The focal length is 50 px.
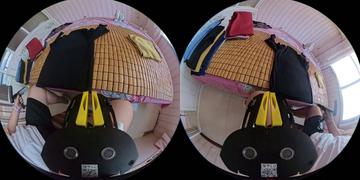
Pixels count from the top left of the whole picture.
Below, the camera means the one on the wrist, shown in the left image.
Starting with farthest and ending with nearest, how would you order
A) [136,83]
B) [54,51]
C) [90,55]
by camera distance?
1. [54,51]
2. [90,55]
3. [136,83]

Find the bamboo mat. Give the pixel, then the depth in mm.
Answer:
(120, 61), 270 mm

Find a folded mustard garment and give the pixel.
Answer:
[145, 48]

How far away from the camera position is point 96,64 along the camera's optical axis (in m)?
0.298

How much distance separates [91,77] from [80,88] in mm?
90

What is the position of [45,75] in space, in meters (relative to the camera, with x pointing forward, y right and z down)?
(0.389, -0.441, -0.164)

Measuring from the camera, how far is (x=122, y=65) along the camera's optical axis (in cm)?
26.6

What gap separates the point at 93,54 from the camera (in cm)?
30.4

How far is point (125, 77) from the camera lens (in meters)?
0.255

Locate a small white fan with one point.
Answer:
[118,15]

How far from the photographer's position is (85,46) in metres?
0.331

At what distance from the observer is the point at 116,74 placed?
0.266 meters

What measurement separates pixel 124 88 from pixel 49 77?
57.1cm

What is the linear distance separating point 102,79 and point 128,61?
230 mm

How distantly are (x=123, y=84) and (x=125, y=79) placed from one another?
0.032 meters

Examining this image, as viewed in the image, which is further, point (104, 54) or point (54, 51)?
point (54, 51)

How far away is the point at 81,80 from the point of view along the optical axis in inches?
11.97

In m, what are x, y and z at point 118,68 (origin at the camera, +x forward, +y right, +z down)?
(0.269, 0.171, -0.137)

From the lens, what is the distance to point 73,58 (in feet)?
1.099
